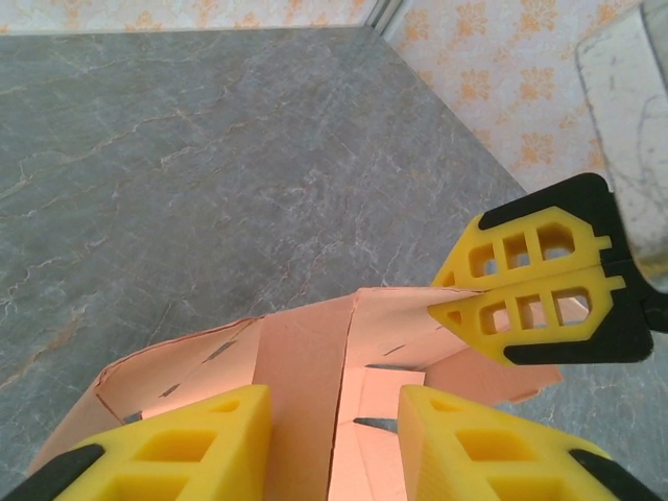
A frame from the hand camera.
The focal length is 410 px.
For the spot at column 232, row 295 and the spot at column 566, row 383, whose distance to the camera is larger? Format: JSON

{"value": "spot at column 566, row 383"}

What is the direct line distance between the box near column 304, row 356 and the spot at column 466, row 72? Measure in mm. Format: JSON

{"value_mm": 685}

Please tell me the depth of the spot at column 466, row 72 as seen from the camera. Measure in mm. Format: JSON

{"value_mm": 660}

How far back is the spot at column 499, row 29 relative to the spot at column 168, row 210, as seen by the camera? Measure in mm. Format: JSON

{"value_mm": 294}

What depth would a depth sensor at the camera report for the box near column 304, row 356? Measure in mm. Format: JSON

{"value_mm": 95}

